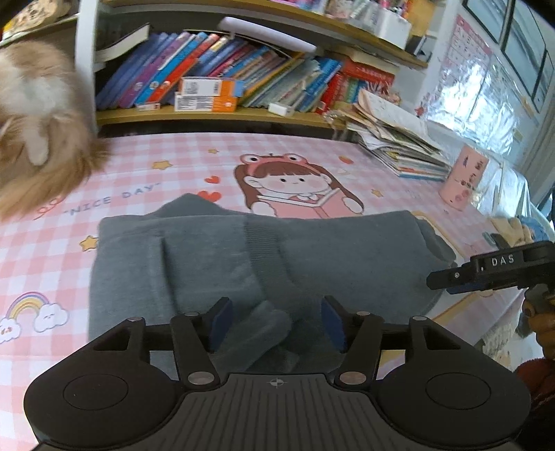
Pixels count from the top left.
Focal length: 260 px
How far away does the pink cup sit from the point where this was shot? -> about 49.7 centimetres
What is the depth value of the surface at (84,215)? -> about 26.9 centimetres
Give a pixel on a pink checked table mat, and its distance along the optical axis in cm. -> (146,163), 38.7 centimetres
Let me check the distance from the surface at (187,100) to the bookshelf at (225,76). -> about 11.9 centimetres
